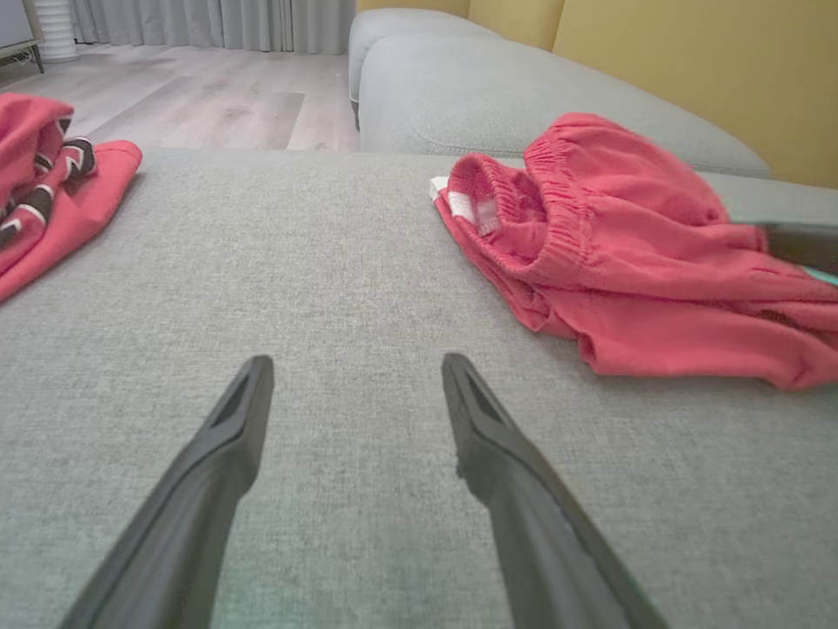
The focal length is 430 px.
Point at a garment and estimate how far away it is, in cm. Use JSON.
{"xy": [635, 262], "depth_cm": 16.7}
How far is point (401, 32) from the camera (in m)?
1.338
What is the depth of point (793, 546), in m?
0.127
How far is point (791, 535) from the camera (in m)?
0.129
